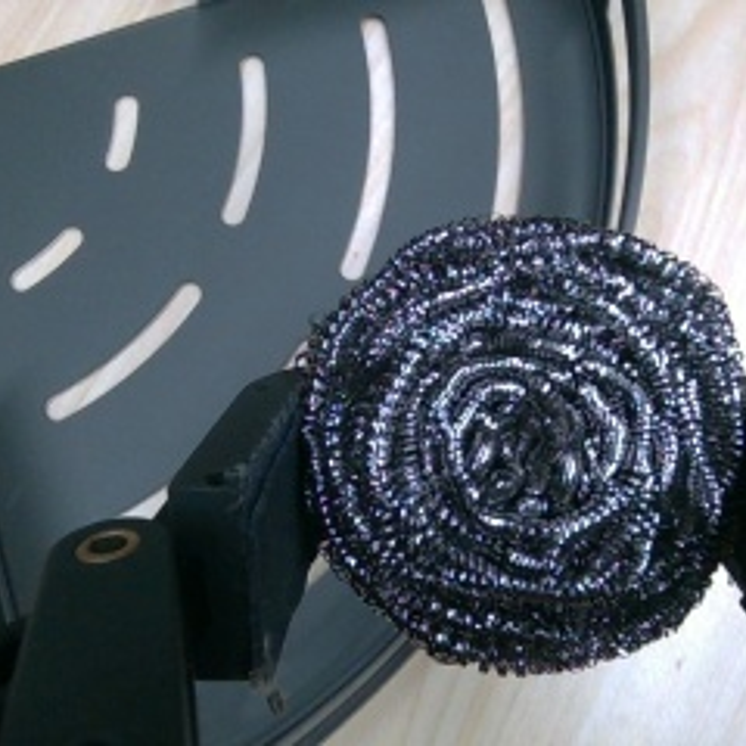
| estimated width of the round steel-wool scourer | 2.1 inches |
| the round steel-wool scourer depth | 3.2 inches |
